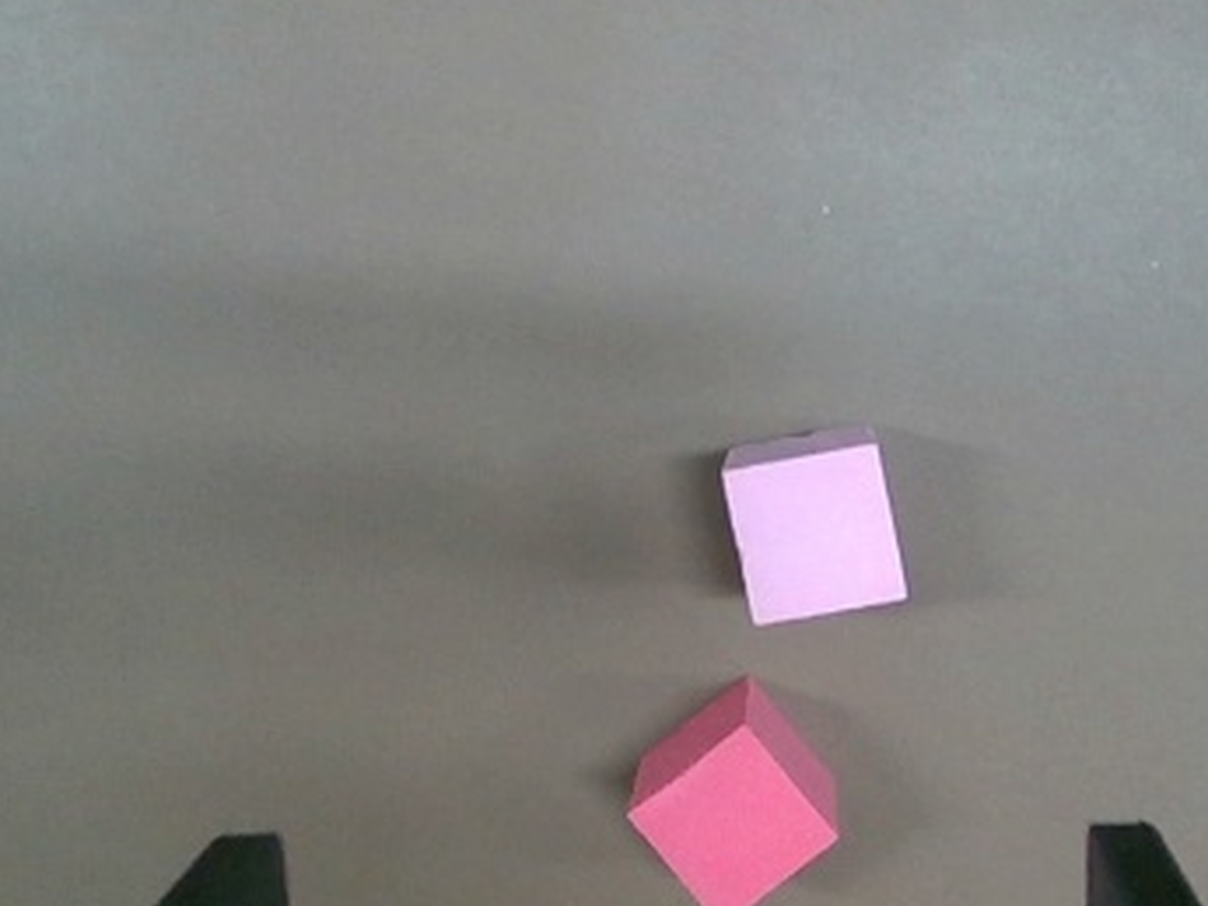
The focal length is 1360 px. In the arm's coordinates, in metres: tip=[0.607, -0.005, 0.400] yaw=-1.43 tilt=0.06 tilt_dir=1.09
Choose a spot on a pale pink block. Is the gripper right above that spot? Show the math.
Pale pink block: at (810, 501)
Where the gripper would land: (792, 415)
Error right in the image ~ 0.009 m
Error up in the image ~ -0.025 m
Image right, in the arm's axes = (cos(yaw), sin(yaw)) = (cos(-1.43), sin(-1.43)) = (0.140, -0.990)
Image up, in the arm's axes = (-sin(yaw), cos(yaw)) = (0.990, 0.140)
Move = error right * image right + error up * image up = 0.009 * (0.140, -0.990) + (-0.025) * (0.990, 0.140) = (-0.023, -0.012) m
New position = tip + move = (0.607, -0.005) + (-0.023, -0.012) = (0.584, -0.017) m
Distance to move = sqrt((-0.023)**2 + (-0.012)**2) = 0.026 m
Lined up (within 0.02 m)? 0.026 >= 0.02, so no
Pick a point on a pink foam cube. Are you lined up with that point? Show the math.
Pink foam cube: at (730, 799)
Where the gripper would land: (792, 415)
Error right in the image ~ -0.024 m
Error up in the image ~ -0.141 m
Image right, in the arm's axes = (cos(yaw), sin(yaw)) = (cos(-1.43), sin(-1.43)) = (0.140, -0.990)
Image up, in the arm's axes = (-sin(yaw), cos(yaw)) = (0.990, 0.140)
Move = error right * image right + error up * image up = -0.024 * (0.140, -0.990) + (-0.141) * (0.990, 0.140) = (-0.143, 0.004) m
New position = tip + move = (0.607, -0.005) + (-0.143, 0.004) = (0.464, -0.001) m
Distance to move = sqrt((-0.143)**2 + 0.004**2) = 0.143 m
Lined up (within 0.02 m)? 0.143 >= 0.02, so no
